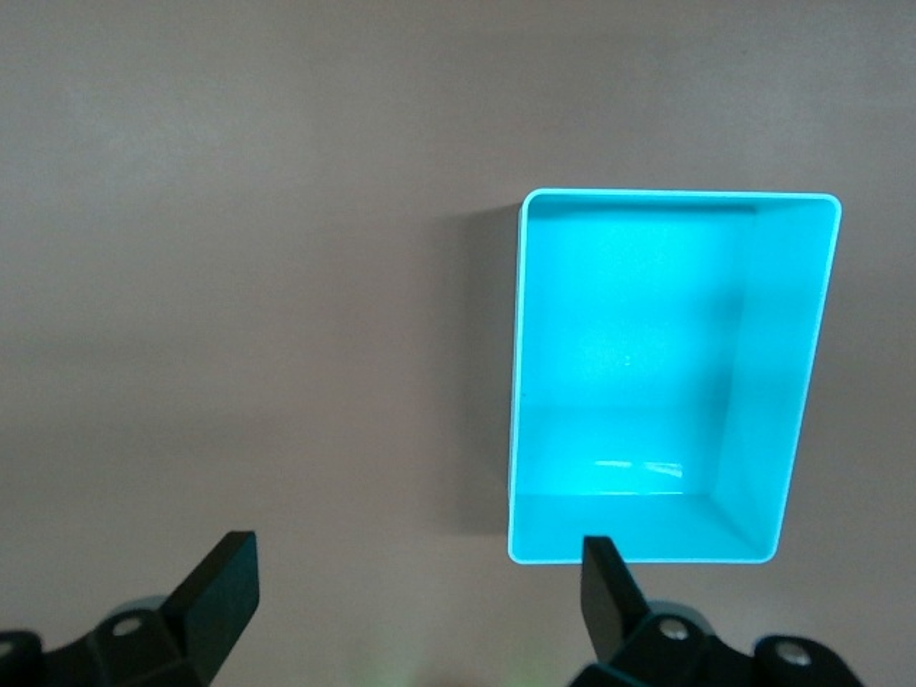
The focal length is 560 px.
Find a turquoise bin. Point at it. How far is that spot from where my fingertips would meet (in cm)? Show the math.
Where the fingertips would meet: at (425, 547), depth ≈ 16.4 cm
Turquoise bin: at (669, 307), depth ≈ 52.8 cm
Ahead = object depth − fingertip depth = 52.8 − 16.4 = 36.4 cm
Right of the fingertips ≈ 20.9 cm
Down from the fingertips ≈ -9.7 cm
Total distance = √(ahead² + right² + down²) = √(36.4² + 20.9² + (-9.7)²) = 43.1 cm
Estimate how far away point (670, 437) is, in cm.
56.6
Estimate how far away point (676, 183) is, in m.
0.497
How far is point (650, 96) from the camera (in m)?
0.477
